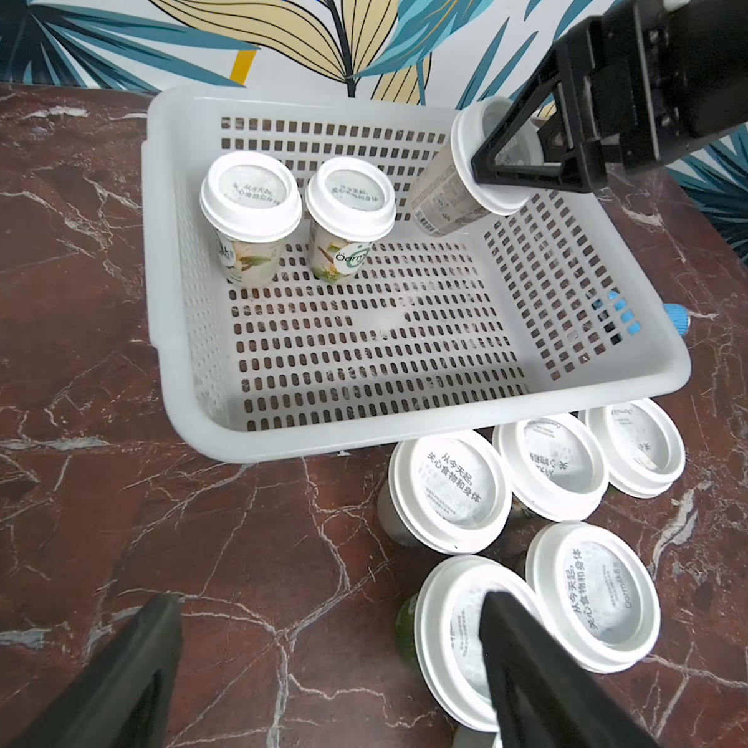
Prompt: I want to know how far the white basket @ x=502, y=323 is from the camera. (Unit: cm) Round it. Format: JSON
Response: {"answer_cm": 41}

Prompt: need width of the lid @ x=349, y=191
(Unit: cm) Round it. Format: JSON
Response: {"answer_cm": 7}

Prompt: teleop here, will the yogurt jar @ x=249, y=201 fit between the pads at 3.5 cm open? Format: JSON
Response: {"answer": false}

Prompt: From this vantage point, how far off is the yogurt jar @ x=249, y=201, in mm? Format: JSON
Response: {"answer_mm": 309}

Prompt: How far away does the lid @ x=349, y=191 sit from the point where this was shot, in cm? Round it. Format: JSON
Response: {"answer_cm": 33}

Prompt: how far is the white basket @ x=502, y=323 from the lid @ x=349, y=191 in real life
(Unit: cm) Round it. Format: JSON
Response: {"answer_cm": 19}

